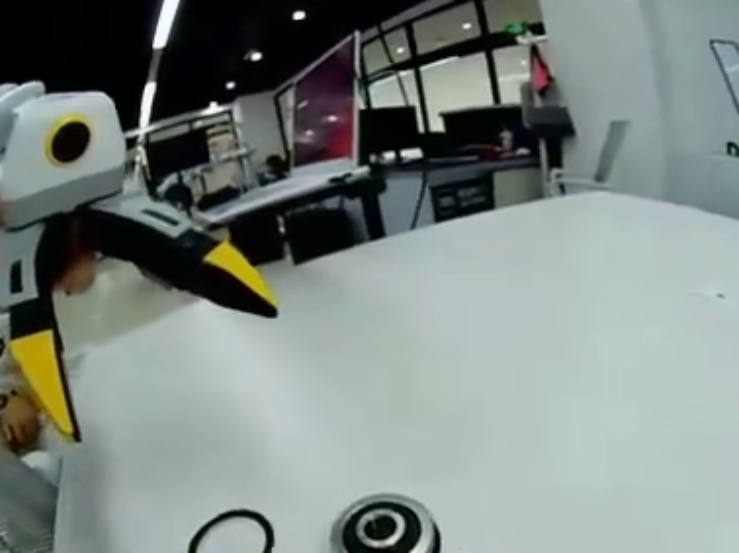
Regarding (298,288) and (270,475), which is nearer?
(270,475)

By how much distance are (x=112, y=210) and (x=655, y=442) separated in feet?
1.069

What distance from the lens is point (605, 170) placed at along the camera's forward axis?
2029 mm

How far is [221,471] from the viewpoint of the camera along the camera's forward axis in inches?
8.07

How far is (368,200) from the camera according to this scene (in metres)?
0.771

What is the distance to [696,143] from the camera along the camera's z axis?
1.489 metres

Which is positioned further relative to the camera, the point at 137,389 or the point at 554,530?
the point at 137,389

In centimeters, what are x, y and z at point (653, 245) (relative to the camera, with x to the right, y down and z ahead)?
(40.3, -6.5, 49.3)

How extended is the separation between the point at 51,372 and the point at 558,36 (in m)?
2.842

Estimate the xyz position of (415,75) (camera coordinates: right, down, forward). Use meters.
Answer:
(0.477, -2.191, 4.075)

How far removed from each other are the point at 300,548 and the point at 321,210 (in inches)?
90.47

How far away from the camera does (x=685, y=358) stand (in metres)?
0.236

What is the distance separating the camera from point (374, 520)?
14.0cm

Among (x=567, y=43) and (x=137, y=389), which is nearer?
(x=137, y=389)

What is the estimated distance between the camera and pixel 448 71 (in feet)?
12.273

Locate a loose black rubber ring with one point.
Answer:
[233,540]

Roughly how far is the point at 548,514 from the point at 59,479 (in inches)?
12.32

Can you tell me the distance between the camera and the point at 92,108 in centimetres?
17.1
